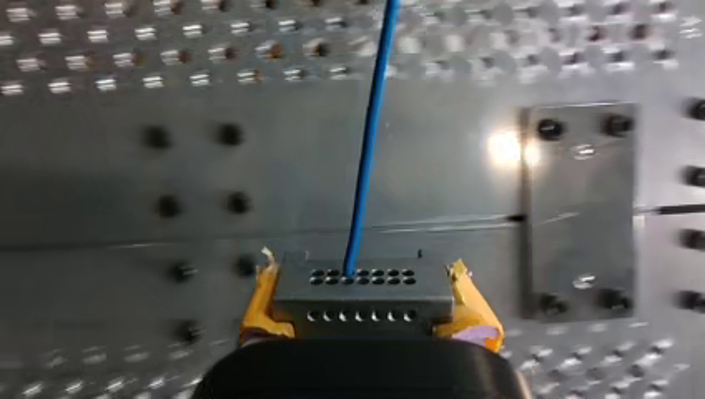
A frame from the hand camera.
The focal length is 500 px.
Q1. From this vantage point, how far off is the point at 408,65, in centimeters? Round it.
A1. That's 22 cm.

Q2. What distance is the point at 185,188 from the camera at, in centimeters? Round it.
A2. The camera is 22 cm from the point at 185,188.

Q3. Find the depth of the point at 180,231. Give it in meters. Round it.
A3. I'd estimate 0.23 m.

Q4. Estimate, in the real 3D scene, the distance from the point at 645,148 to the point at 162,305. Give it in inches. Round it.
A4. The distance is about 9 in.

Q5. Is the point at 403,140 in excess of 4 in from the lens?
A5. Yes

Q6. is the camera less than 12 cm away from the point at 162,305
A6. No

